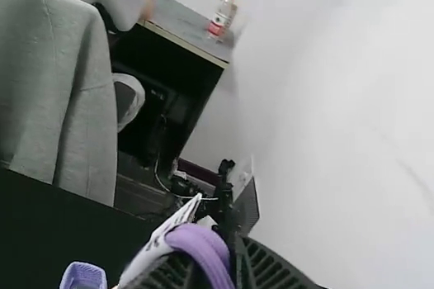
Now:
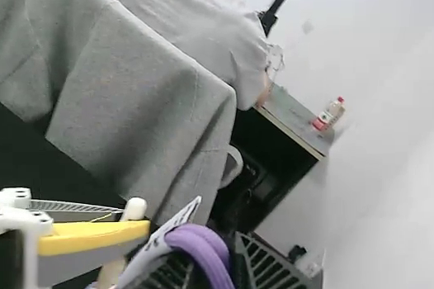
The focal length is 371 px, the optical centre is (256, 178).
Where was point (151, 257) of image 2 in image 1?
on the gripper
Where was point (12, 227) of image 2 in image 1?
out of view
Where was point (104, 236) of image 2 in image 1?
out of view
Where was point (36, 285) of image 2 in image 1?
out of view
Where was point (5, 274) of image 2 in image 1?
out of view
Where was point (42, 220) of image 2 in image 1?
out of view
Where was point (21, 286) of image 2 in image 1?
out of view
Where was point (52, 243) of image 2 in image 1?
out of view
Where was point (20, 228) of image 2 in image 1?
out of view
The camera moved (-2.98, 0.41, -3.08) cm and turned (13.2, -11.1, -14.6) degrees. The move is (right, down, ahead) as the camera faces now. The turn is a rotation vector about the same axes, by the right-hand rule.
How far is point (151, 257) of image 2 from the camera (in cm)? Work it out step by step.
Match in image 1: it moves with the camera, so can't triangulate
Depth by eye ~ 11.8 cm
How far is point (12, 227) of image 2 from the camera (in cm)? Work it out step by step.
Match in image 1: out of view, so can't triangulate
Depth by eye ~ 18.9 cm
